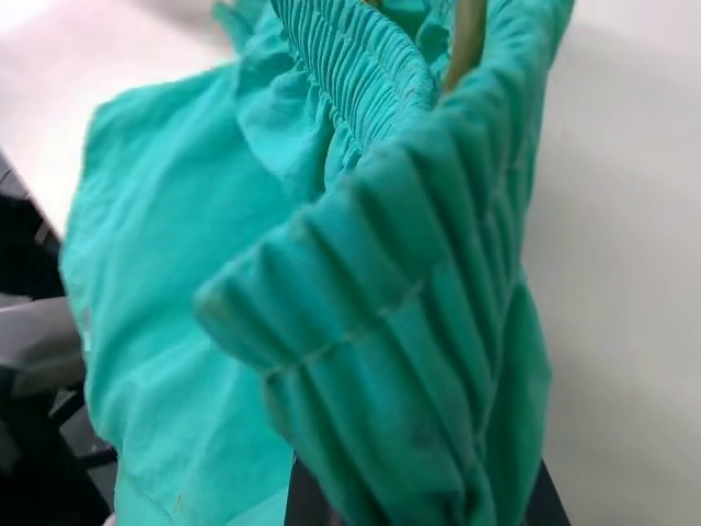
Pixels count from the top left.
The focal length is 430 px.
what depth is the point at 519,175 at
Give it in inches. 2.9
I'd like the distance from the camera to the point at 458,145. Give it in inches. 2.5
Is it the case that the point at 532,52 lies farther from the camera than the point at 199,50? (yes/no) no
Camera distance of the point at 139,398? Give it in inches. 6.2
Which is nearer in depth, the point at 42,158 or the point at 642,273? point at 642,273
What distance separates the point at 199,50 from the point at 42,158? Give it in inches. 5.1
